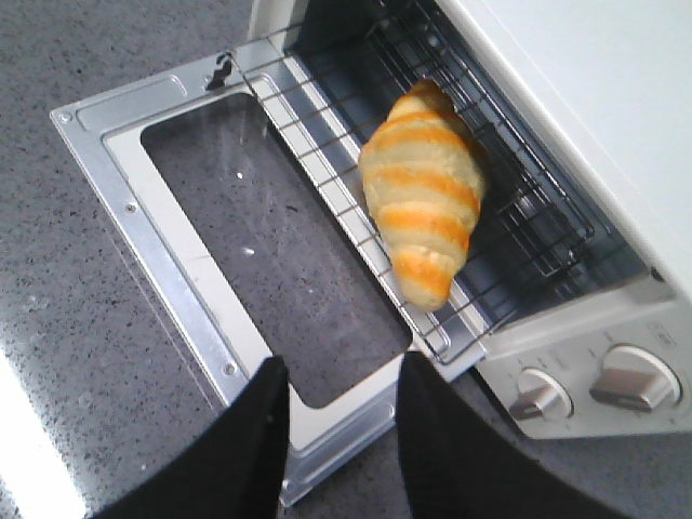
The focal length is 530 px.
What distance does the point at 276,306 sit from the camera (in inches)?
14.67

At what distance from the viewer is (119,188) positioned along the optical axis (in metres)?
0.331

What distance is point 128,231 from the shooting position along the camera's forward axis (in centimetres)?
32.4

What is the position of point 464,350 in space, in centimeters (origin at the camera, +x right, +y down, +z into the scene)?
(7.6, 6.8, 35.3)

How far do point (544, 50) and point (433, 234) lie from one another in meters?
0.109

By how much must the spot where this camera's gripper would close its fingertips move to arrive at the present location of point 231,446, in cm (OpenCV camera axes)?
(-1.8, -0.3, -3.9)

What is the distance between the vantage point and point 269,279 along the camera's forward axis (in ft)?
1.242

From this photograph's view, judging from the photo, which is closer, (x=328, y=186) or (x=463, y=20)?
(x=463, y=20)

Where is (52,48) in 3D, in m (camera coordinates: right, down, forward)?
(-0.218, -0.147, 0.391)

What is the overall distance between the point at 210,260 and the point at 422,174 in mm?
143

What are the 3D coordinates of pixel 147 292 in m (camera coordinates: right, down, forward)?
(-0.132, 0.029, 0.347)

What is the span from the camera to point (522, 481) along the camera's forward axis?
6.7 cm

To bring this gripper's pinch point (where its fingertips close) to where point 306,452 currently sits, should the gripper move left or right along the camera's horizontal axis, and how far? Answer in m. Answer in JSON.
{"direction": "left", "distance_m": 0.026}

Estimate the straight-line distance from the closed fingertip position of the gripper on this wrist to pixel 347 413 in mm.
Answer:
219

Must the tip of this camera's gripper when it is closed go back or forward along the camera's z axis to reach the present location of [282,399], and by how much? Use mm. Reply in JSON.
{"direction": "back", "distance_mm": 21}

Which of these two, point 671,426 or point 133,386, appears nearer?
point 671,426

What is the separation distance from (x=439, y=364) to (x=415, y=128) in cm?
15.3

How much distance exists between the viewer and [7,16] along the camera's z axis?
0.390 meters

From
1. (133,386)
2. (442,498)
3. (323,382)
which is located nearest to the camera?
(442,498)

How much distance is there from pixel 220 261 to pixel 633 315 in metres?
0.256

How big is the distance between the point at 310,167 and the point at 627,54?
0.202 m

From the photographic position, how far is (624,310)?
0.804 feet

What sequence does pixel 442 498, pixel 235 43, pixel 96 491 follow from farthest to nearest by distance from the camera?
pixel 235 43 → pixel 96 491 → pixel 442 498

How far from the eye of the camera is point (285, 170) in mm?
413

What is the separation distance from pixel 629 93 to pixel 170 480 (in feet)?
0.832

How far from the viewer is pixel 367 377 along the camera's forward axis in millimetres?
373

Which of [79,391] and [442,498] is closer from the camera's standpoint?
[442,498]
